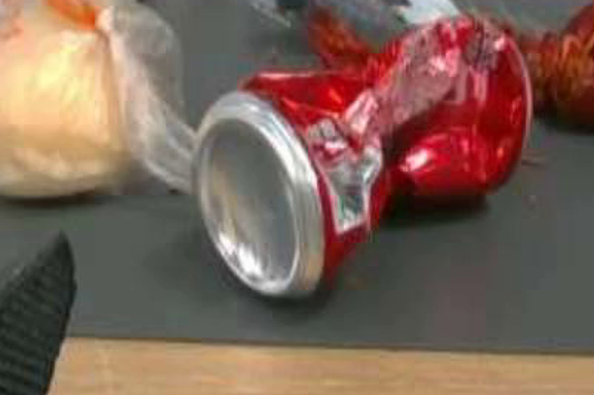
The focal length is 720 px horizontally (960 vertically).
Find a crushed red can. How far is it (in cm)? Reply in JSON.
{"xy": [305, 154], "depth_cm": 21.9}
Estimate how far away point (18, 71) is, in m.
0.27
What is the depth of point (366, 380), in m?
0.22
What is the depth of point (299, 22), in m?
0.42
